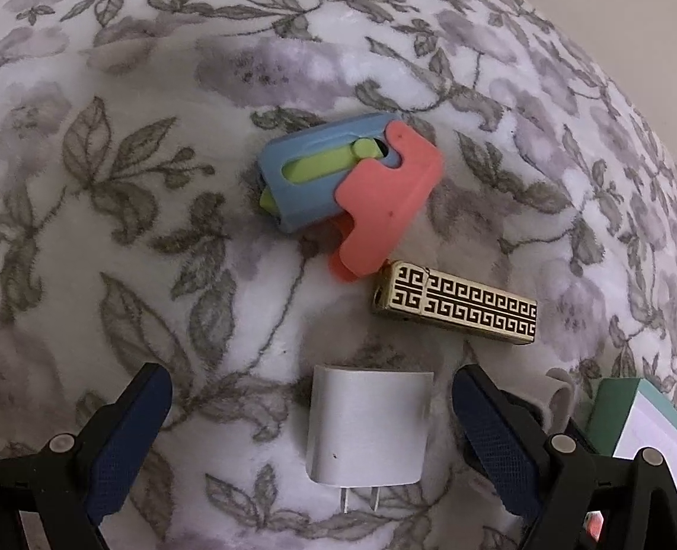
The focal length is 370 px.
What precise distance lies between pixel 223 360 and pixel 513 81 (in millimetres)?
246

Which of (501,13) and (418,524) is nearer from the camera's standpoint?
(418,524)

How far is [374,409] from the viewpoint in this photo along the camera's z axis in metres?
0.112

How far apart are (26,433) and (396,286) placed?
0.546ft

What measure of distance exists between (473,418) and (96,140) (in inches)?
7.28

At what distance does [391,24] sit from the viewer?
187 millimetres

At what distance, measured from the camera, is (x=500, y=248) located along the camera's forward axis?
172 mm

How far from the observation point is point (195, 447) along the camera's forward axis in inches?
4.70

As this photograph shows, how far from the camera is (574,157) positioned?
207 mm

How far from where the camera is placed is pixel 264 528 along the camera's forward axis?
11.9cm

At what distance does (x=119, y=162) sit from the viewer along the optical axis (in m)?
0.130

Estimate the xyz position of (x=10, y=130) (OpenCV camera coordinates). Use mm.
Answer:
(-164, -73, 116)

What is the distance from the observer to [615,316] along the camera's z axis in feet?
0.626

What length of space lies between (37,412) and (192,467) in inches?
2.76

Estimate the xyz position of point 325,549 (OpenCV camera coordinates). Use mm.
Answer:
(-3, 117, 123)

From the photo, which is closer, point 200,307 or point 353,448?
point 353,448

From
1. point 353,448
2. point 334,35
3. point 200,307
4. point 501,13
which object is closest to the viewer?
point 353,448
